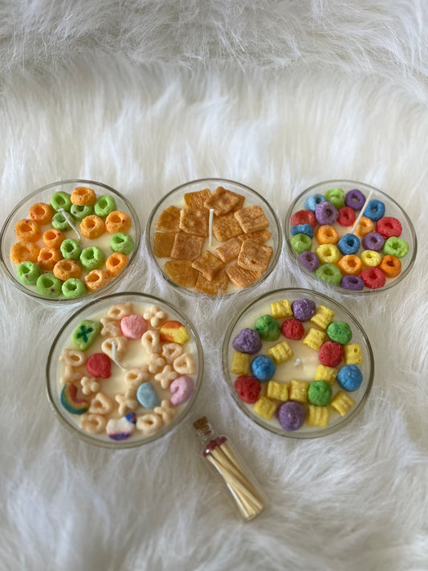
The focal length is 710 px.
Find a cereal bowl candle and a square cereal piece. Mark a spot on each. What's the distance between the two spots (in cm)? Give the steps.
Cereal bowl candle: at (124, 370), depth ≈ 46.3 cm
Square cereal piece: at (251, 218), depth ≈ 52.5 cm
Difference across the image ≈ 13.6 cm
Depth difference = 52.5 − 46.3 = 6.2 cm
Straight-line distance = √(difference across the image² + depth difference²) = √(13.6² + 6.2²) = 14.9 cm
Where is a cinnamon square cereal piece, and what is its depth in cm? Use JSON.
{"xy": [242, 275], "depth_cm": 50.1}
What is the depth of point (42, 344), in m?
0.481
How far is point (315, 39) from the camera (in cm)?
55.0
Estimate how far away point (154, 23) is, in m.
0.535
